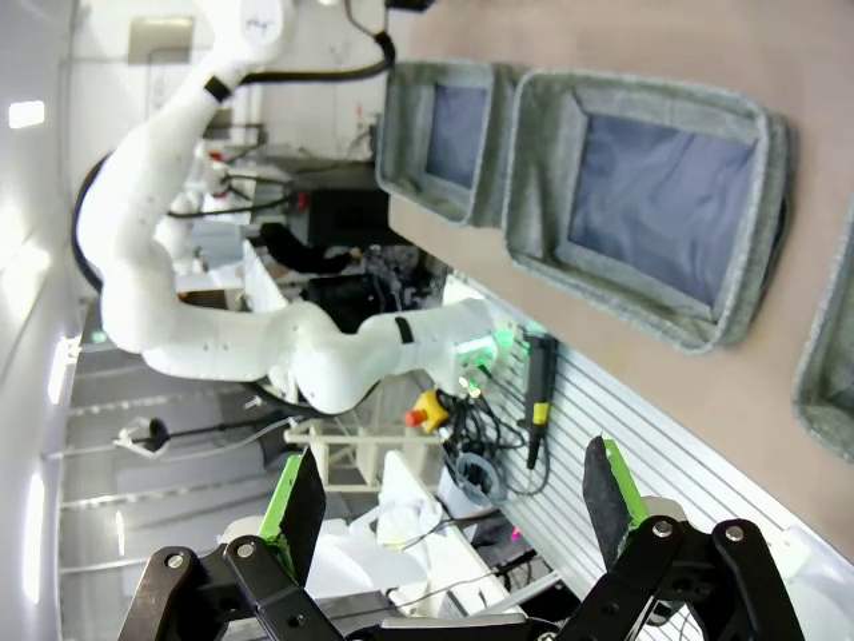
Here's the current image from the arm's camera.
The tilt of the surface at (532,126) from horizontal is 85°.
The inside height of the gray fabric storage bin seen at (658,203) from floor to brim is 8 centimeters.
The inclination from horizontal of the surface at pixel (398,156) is 89°.
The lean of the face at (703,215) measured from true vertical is 89°.
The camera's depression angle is 29°.
